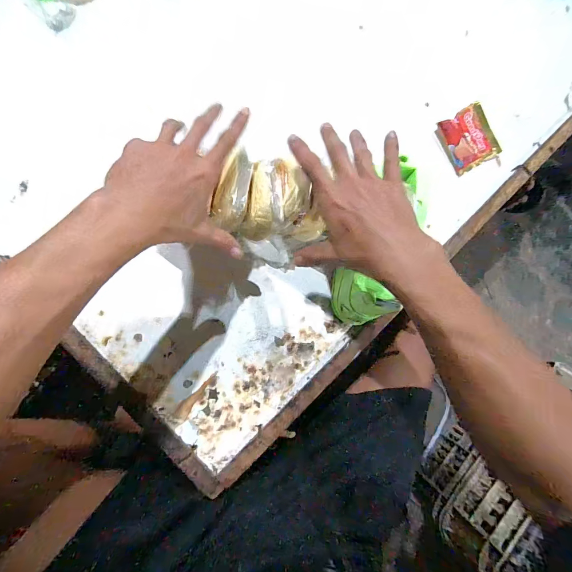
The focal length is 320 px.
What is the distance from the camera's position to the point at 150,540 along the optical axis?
340 millimetres

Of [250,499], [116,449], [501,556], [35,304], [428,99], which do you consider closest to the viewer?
[35,304]

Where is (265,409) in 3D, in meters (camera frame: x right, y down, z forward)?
(-0.027, 0.162, 0.424)

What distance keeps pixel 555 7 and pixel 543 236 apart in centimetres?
50.1

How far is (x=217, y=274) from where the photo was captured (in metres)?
0.423

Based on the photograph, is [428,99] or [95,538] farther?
[428,99]

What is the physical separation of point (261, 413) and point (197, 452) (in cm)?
9.2

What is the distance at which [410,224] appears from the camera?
280 mm

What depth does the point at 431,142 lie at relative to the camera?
48.9cm

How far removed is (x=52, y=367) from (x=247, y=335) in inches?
8.63

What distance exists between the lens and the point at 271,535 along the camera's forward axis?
0.372 metres

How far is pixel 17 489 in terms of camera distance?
285mm

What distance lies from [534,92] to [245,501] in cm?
74.4

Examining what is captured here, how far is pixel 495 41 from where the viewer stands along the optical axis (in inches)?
20.30

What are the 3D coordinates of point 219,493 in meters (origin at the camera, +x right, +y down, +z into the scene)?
(-0.081, 0.255, 0.397)

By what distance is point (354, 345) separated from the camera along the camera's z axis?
1.454 ft

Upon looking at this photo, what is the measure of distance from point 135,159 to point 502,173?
0.520 metres

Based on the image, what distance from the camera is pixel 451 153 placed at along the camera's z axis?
1.588ft

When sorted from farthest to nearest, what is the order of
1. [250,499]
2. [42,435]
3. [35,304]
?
[250,499] → [42,435] → [35,304]

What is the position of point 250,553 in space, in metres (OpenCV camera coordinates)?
(-0.039, 0.298, 0.358)

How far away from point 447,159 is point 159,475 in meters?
0.577

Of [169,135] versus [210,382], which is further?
[210,382]

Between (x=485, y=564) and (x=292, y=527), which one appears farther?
(x=292, y=527)
